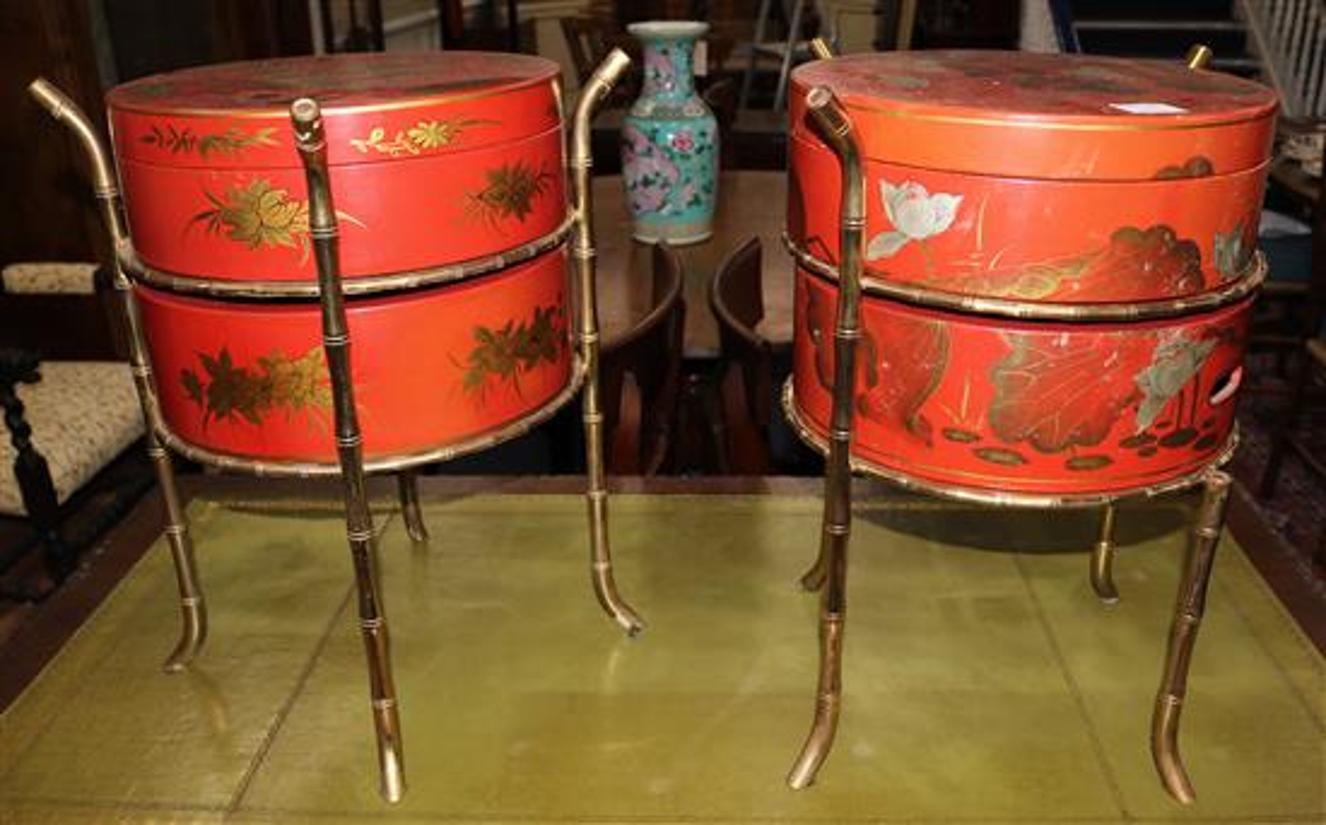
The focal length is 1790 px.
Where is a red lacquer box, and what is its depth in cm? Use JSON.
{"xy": [1035, 268], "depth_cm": 140.5}
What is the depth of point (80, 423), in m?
2.632
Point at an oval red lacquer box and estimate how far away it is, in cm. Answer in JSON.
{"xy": [1040, 172], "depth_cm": 138.0}
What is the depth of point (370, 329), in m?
1.507
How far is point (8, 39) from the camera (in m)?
2.822
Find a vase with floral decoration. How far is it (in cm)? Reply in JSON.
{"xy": [671, 141], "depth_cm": 284.6}
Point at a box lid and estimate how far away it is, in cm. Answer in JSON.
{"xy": [1047, 114], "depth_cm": 137.4}
